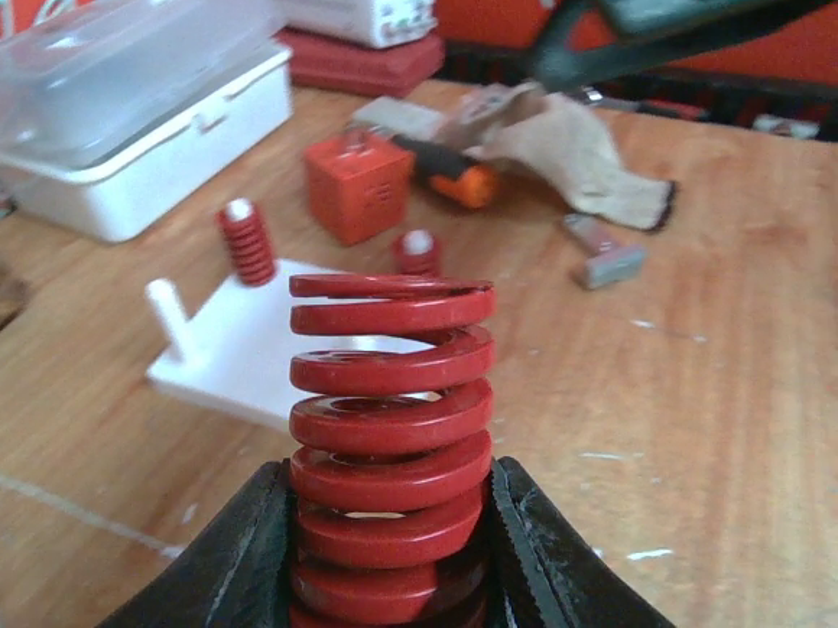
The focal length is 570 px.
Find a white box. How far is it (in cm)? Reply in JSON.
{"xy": [110, 201], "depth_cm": 42.8}
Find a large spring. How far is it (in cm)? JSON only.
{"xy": [393, 462], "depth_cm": 7.0}
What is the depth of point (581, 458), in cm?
29.2
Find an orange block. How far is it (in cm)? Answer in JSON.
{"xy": [357, 173], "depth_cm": 39.9}
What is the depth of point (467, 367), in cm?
6.8
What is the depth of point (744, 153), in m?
0.495
